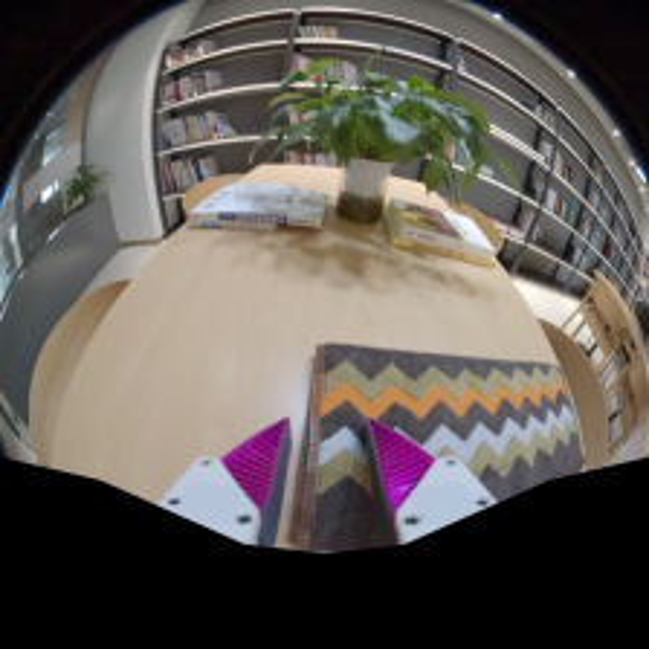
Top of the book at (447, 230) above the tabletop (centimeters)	4.3
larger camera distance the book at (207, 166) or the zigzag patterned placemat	book
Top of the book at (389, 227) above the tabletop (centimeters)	1.9
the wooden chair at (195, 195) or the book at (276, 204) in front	book
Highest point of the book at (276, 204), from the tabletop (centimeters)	3.7
